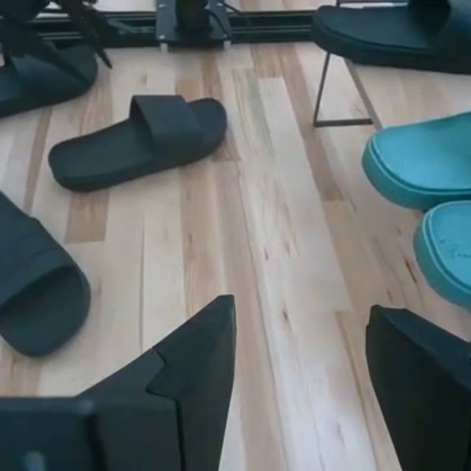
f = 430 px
- Q: lateral offset of the black slide near 21,279 from the end effector's fingertips. In centimeters, please.
- 23.5 cm left
- how far ahead along the gripper direction is the black slide near 21,279
In centimeters, please.
- about 25.9 cm
- What is the distance between the camera and the dark slide near 435,34 in centimeters?
- about 43.9 cm
- Please state the horizontal and vertical adjustment that aligns the gripper's axis with the dark slide near 435,34. In centimeters, please.
- 17.0 cm right / 9.8 cm up
